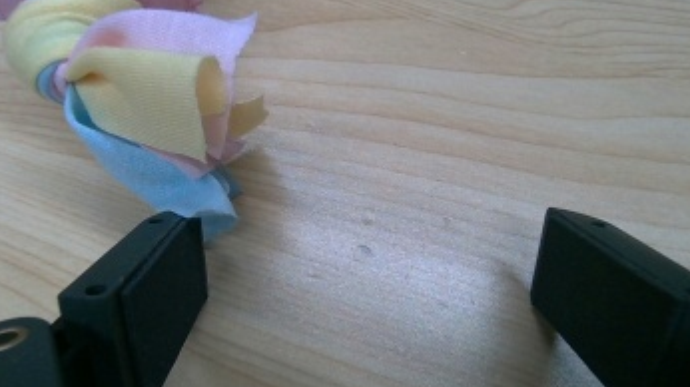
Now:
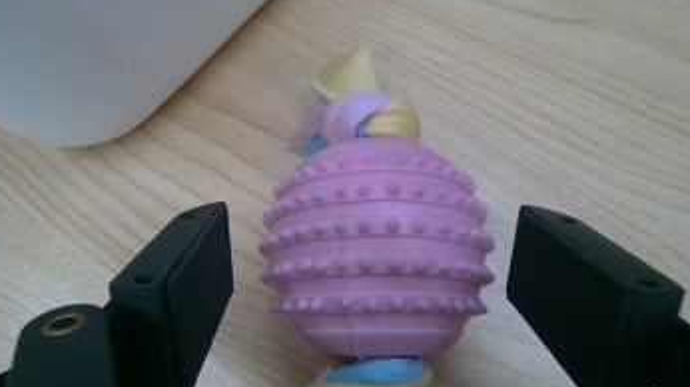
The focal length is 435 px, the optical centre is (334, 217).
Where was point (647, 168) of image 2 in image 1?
out of view
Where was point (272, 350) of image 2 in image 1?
[41, 112]
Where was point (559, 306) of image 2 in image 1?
on the gripper
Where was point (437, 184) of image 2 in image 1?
out of view
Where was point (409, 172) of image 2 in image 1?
out of view
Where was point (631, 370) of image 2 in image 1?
on the gripper
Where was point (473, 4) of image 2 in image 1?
out of view
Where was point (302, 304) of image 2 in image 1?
out of view
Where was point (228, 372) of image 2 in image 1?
out of view
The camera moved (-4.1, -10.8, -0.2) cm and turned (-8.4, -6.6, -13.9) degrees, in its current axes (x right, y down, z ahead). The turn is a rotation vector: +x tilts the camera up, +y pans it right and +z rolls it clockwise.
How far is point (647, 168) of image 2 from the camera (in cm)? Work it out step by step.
In image 1: out of view, so can't triangulate
Depth by eye ≈ 15.1 cm
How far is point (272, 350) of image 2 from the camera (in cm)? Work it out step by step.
In image 1: (41, 112)
Lens distortion: small
Without the rotation = (41, 112) rotated by (8.4, 6.6, 13.9) degrees = (134, -11)
Shift in y = -11 - 350 = -361 px
Pixels from centre = -11 - 217 = -228 px
Depth = (focal length · move down - pixels from centre · move ahead) / shift = (435 · (-10.8) - (-228) · (-0.2)) / (-361) = (-4698 - 45.6) / (-361) = -4743.6 / (-361) = 13.1 cm
